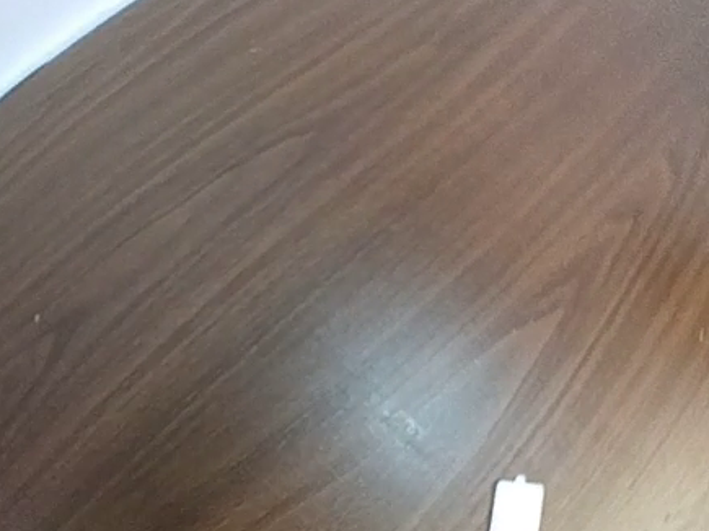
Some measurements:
(1) distance camera the spot at [253, 43]
In inches, please. Round it. Don't use digits.
Solution: fifteen inches
(2) the spot at [383, 274] further than 5 inches from cam
(yes/no)
Solution: yes
(3) Depth check: is the spot at [431, 370] in front of the spot at [282, 87] from the camera's point of view? (yes/no)
Solution: yes
(4) Of the two, the spot at [524, 272] and the spot at [608, 452], which is closest to the camera?
Solution: the spot at [608, 452]
(5) What is the true 3D distance from the spot at [346, 479] to the spot at [524, 272]? In inches, please. Round it. Don't use digits.
Solution: six inches
(6) How far is the spot at [346, 479] from me, looking through this camera? In inches, please. Round it. Don't use digits.
Solution: ten inches
(7) Find the distance between the spot at [253, 43] and the spot at [383, 274]. In inches, please. Round it. Don't use digits.
Solution: eight inches
